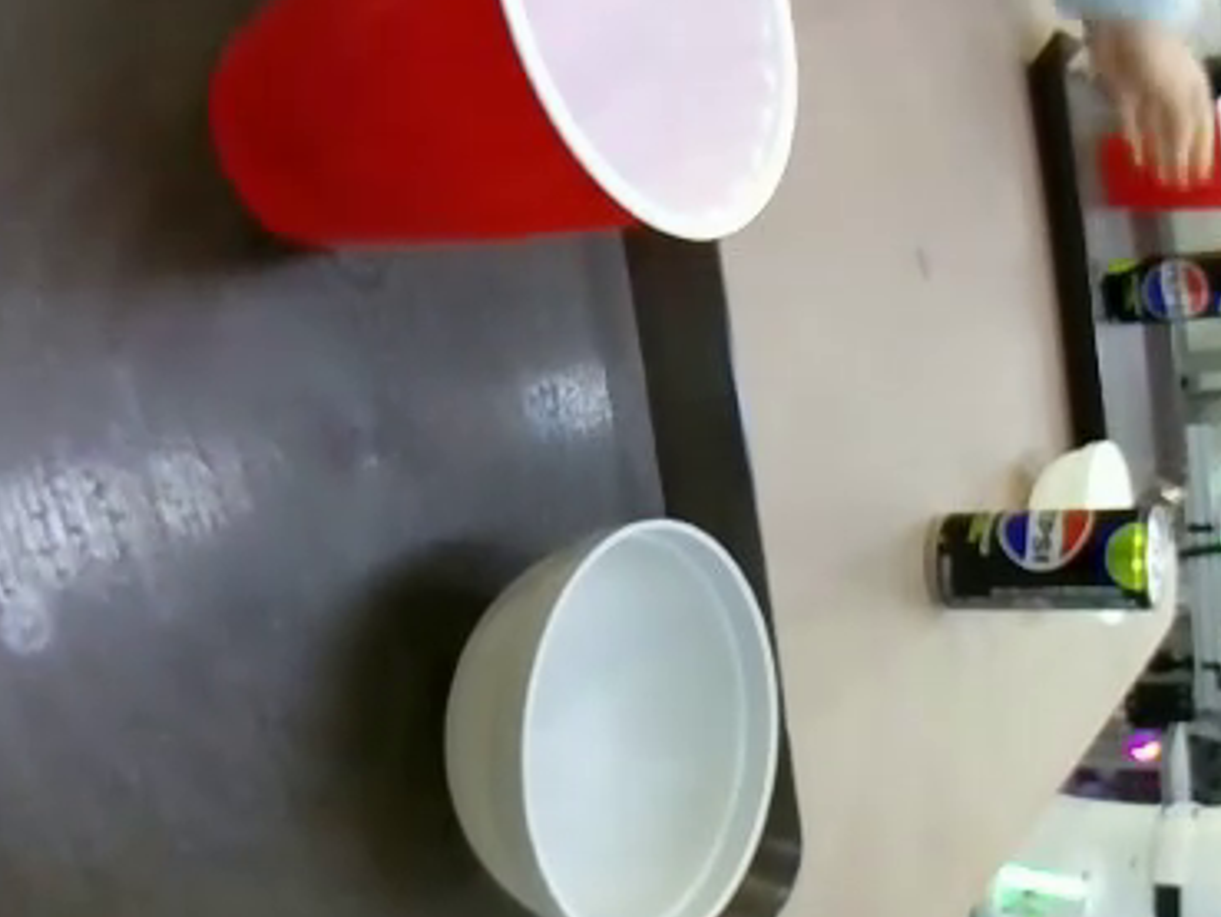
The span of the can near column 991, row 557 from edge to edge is forty-eight millimetres.
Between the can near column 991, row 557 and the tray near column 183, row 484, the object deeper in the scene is the can.
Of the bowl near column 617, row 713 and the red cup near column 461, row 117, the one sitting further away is the bowl.
